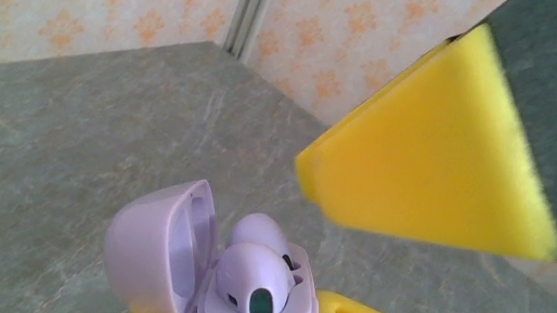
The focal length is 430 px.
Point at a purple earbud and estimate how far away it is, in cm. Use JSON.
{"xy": [255, 282], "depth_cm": 6.6}
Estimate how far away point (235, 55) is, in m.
0.82
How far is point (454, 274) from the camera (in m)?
0.51
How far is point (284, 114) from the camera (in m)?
0.68
